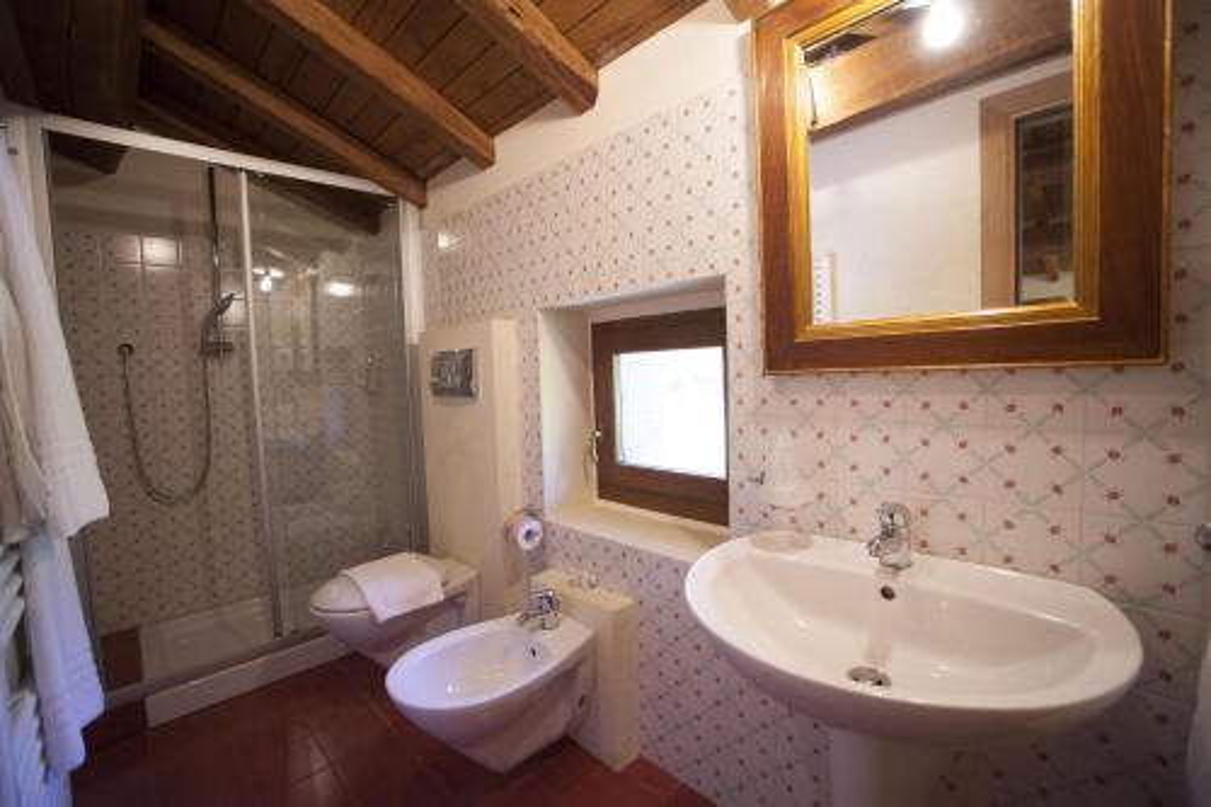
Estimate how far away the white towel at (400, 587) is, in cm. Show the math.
Endpoints: (362, 597), (439, 570)
Physical size ≈ 29.6 cm
Size in pixels = √((439 − 362)² + (597 − 570)²) = 82 px
Focal length ≈ 510 px
Depth = focal length × physical size ÷ size in pixels = 510 × 29.6 ÷ 82 = 184.1 cm
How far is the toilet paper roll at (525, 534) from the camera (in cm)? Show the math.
Endpoints: (525, 509), (525, 553)
Physical size ≈ 15.9 cm
Size in pixels = 553 − 509 = 44 px
Depth = focal length × physical size ÷ size in pixels = 510 × 15.9 ÷ 44 = 184.3 cm
